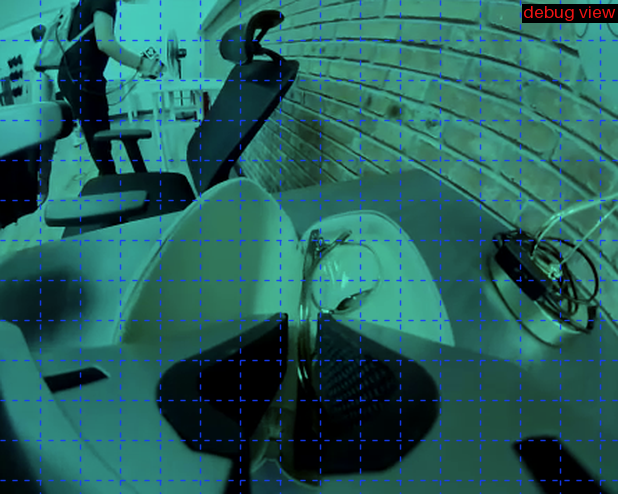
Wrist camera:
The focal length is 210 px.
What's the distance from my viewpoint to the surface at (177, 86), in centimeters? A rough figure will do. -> 92
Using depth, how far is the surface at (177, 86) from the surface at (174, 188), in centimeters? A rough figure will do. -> 77
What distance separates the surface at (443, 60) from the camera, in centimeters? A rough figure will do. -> 27
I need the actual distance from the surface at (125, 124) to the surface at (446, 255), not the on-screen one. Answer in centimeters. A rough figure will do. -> 450
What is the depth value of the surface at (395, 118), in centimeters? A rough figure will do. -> 41
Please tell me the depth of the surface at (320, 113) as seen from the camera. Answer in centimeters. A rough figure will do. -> 62
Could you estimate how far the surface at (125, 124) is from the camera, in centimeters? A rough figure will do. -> 252
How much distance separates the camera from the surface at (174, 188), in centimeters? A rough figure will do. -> 76
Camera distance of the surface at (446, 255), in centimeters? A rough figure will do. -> 22
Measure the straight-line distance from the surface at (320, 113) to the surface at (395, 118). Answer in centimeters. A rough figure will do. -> 31
